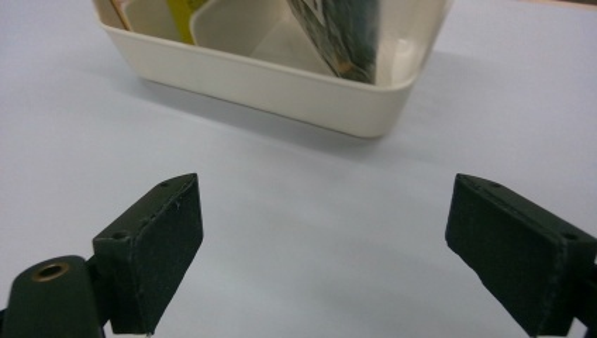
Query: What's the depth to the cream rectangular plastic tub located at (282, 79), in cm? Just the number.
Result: 18.0
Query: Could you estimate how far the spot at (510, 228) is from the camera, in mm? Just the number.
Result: 72
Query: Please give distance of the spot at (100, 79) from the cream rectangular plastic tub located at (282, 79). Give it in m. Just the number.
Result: 0.172
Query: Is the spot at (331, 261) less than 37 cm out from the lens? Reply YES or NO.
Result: YES
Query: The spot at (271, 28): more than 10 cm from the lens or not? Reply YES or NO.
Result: YES
